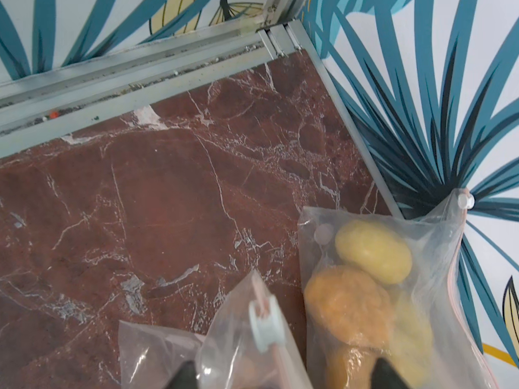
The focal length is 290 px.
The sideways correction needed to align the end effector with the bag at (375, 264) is 9 cm to the right.
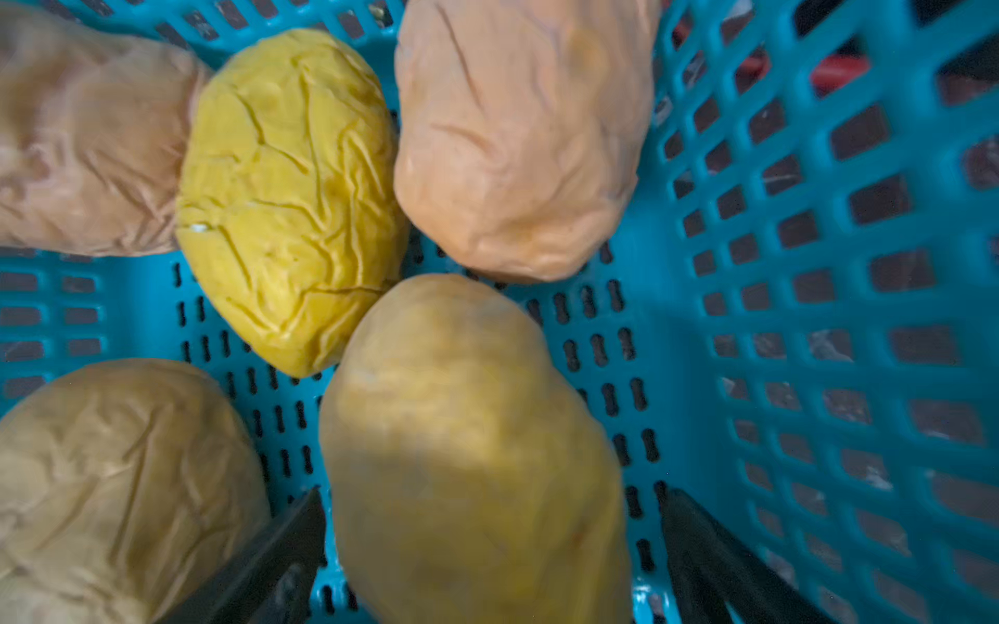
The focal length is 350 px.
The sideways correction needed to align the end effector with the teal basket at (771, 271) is 6 cm to the right.
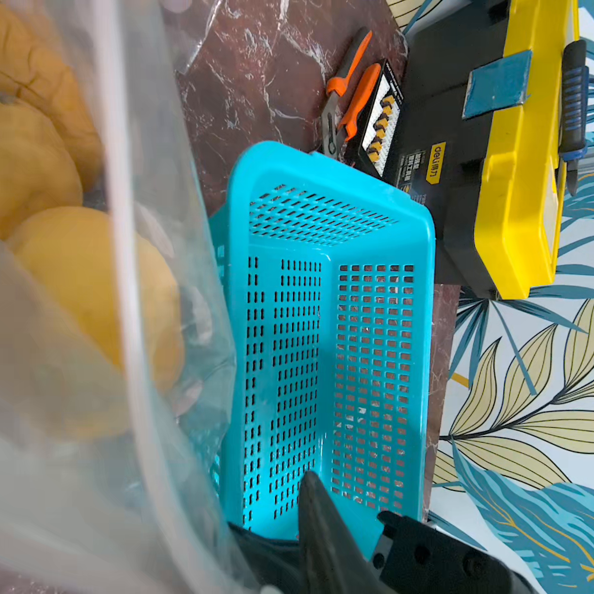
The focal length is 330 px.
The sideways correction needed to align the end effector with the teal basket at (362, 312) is 12 cm to the right.
